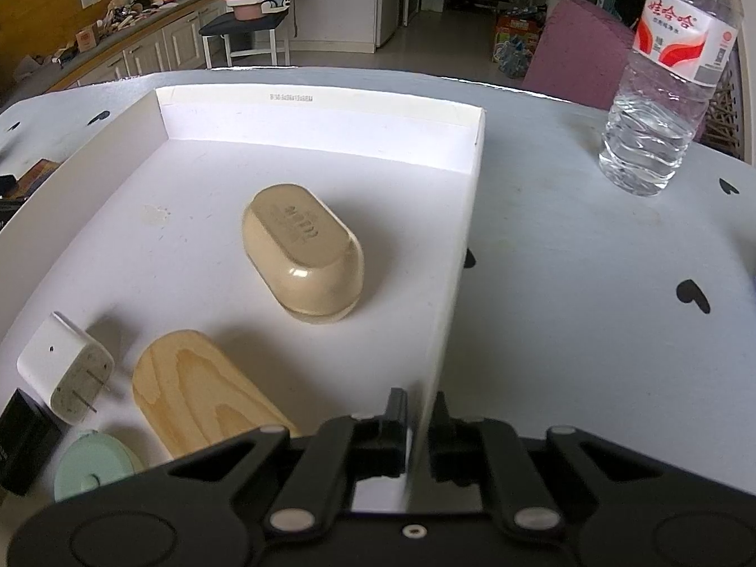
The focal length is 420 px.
What would you say the width of the beige oval case near 304,253 is? Use metres. Leave out the unit.
0.041

